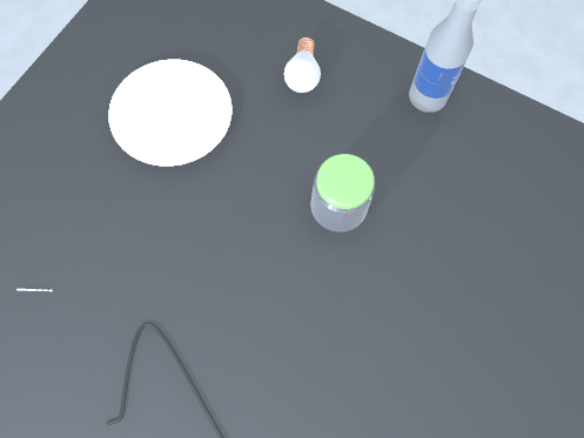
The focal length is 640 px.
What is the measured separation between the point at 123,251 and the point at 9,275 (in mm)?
159

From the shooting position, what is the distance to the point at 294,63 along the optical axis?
3.118 ft

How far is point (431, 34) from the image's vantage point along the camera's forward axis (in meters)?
0.866

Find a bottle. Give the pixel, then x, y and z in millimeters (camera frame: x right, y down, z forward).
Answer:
(445, 52), at (205, -223, 854)

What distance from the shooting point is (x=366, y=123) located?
97.7cm

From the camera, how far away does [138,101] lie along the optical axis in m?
0.972

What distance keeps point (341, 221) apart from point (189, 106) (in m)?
0.306

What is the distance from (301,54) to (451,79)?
0.739 ft

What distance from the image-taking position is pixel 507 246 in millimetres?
911

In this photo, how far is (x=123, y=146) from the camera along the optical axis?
0.931 metres

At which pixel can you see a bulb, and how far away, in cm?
(302, 68), 94.6 cm

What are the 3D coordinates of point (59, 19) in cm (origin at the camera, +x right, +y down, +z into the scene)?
(-65.2, -55.9, 176.2)

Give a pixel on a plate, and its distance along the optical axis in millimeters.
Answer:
(169, 113), 969 millimeters

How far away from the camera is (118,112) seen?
955mm

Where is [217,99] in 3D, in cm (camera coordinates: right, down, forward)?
(-11.4, -18.3, 97.0)

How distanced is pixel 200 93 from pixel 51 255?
1.080 ft

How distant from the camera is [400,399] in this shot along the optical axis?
828 millimetres
